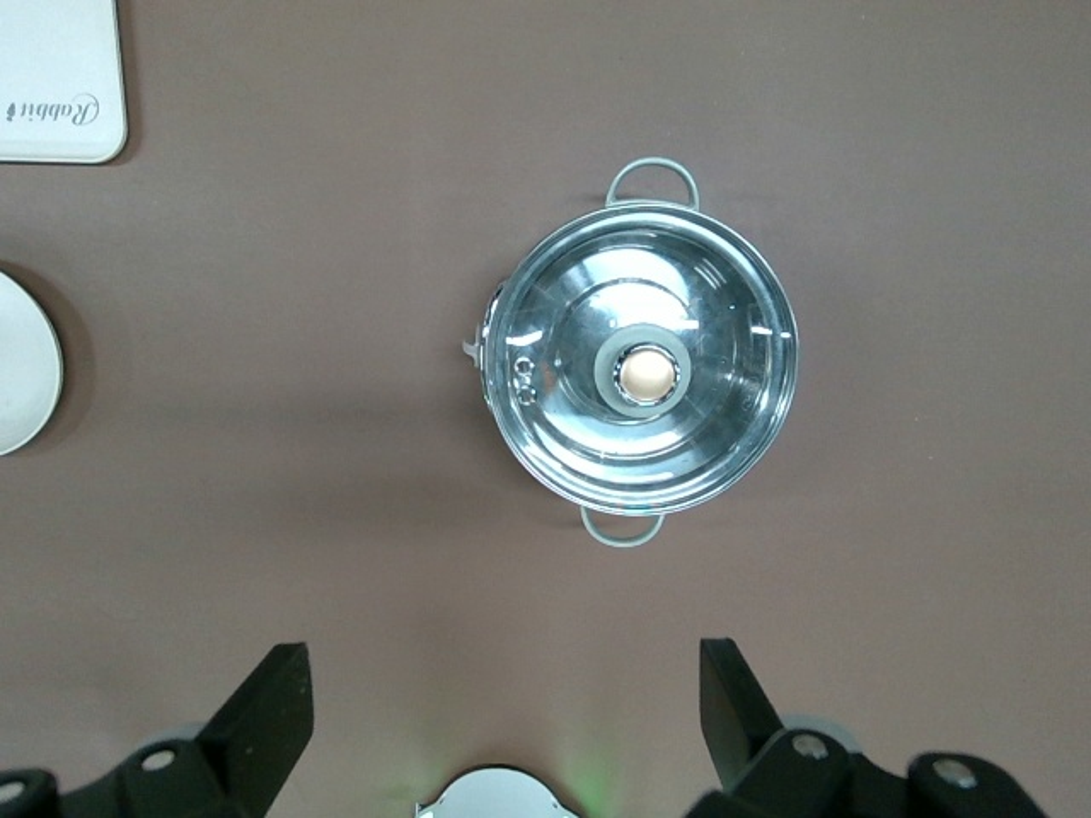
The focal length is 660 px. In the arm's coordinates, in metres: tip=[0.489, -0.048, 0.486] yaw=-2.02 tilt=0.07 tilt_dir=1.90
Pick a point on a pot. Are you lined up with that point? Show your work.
Pot: pixel (631, 350)
Where the gripper would land: (556, 400)
Offset right in the image ~ 0.056 m
Offset up in the image ~ 0.052 m
Image right, in the arm's axes = (cos(yaw), sin(yaw)) = (cos(-2.02), sin(-2.02)) = (-0.434, -0.901)
Image up, in the arm's axes = (-sin(yaw), cos(yaw)) = (0.901, -0.434)
Move = offset right * image right + offset up * image up = 0.056 * (-0.434, -0.901) + 0.052 * (0.901, -0.434) = (0.023, -0.073) m
Target = tip + move = (0.489, -0.048) + (0.023, -0.073) = (0.512, -0.121) m
Length of the move = sqrt(0.023**2 + (-0.073)**2) = 0.077 m
Lined up (within 0.02 m)? 0.077 >= 0.02, so no
